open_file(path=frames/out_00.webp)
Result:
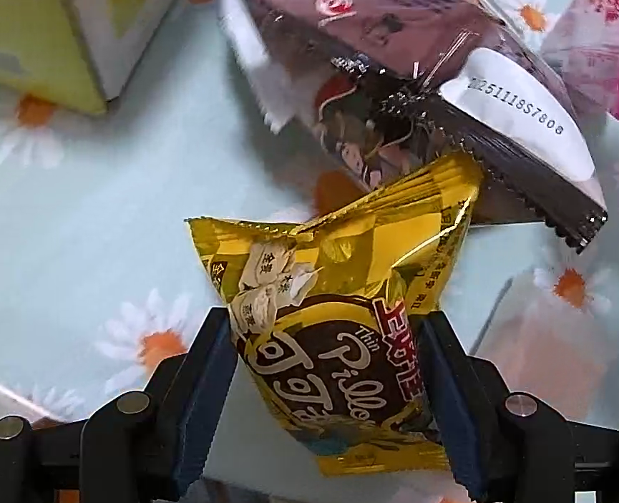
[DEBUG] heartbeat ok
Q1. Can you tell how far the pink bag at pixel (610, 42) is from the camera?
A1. about 0.170 m

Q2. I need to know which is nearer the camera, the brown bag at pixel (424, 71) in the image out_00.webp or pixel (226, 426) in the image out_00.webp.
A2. the brown bag at pixel (424, 71) in the image out_00.webp

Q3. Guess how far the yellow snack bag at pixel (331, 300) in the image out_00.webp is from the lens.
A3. about 0.097 m

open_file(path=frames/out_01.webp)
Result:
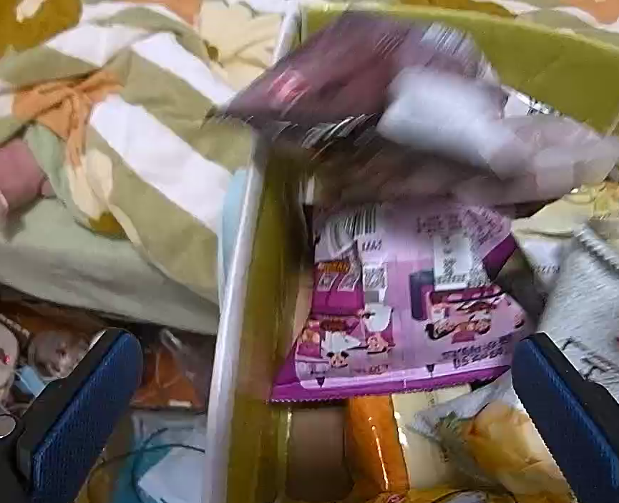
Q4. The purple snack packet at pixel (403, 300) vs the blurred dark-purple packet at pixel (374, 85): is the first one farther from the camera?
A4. yes

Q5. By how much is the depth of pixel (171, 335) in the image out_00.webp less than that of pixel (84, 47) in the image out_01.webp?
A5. 0.381 m

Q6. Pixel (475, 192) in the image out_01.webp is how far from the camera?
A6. about 0.167 m

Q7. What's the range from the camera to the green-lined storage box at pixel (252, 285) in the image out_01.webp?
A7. about 0.165 m

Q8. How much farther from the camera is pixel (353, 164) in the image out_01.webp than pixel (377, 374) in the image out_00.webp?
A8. 0.057 m

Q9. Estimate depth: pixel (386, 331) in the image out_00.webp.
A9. about 0.097 m

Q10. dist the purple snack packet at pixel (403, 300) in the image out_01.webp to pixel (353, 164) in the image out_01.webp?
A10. about 0.060 m

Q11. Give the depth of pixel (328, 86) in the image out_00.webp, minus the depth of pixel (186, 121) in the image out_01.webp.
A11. -0.387 m

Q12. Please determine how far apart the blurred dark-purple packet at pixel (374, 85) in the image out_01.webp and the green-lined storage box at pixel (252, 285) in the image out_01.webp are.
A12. about 0.086 m

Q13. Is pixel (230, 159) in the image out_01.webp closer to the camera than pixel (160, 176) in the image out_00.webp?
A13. no

